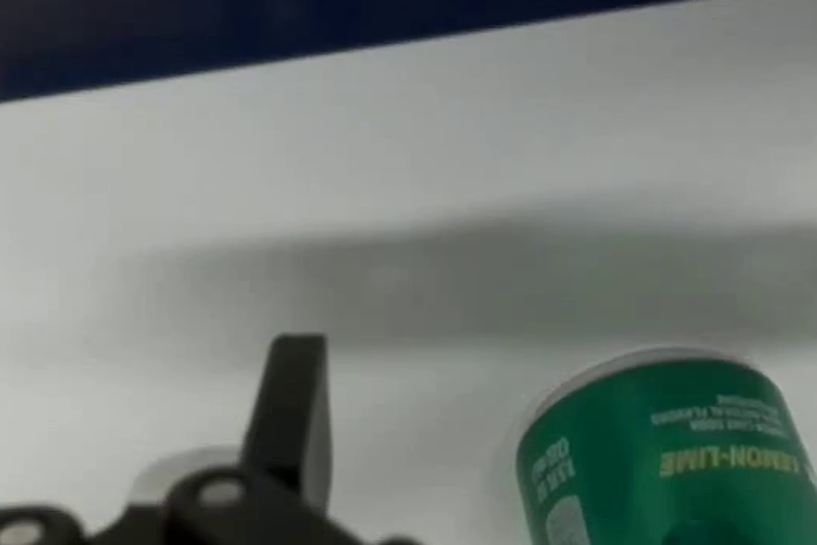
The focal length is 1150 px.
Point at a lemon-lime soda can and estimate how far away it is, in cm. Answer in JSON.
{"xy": [693, 492], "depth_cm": 20.2}
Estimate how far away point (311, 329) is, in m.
0.21
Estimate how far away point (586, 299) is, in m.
0.21
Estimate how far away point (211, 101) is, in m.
0.17
